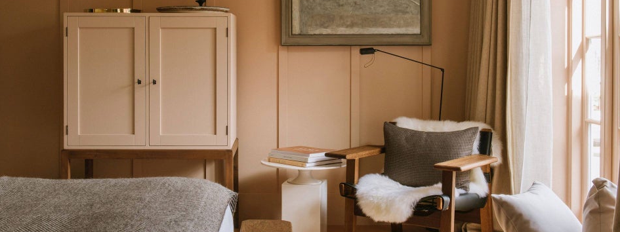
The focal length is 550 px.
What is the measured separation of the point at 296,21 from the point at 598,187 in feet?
7.71

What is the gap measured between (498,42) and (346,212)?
121 centimetres

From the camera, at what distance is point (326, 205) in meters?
3.22

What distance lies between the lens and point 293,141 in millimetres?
3587

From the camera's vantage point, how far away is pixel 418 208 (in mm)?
2499

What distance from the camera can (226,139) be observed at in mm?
3117

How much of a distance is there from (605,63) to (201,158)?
2.17m

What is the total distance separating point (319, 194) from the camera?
309 cm

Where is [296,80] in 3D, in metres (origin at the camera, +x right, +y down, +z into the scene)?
(-0.09, -0.23, 3.54)

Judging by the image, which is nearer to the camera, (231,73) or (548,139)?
(548,139)

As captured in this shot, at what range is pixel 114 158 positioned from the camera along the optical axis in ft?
10.0

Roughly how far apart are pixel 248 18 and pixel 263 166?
3.18 ft

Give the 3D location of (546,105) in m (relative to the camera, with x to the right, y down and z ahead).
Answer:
(1.12, -0.05, 2.61)

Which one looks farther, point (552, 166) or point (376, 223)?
point (376, 223)

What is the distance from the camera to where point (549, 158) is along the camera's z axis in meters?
2.58

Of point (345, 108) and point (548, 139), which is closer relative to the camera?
point (548, 139)

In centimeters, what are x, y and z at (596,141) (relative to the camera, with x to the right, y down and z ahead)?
(128, 12, 245)

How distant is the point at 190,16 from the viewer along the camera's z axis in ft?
10.0

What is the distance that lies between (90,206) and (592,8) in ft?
7.35

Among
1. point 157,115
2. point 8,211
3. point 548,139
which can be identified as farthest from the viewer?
point 157,115

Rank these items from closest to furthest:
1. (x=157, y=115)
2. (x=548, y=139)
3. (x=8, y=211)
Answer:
(x=8, y=211), (x=548, y=139), (x=157, y=115)

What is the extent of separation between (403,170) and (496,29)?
0.94m

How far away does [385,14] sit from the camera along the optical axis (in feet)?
11.3
